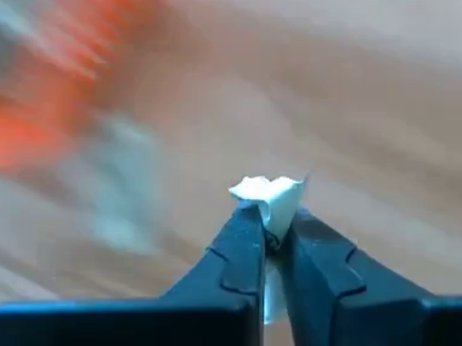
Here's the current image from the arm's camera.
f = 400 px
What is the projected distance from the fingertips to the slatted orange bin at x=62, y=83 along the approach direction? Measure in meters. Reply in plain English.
0.100 metres or so.
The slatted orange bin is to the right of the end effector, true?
No
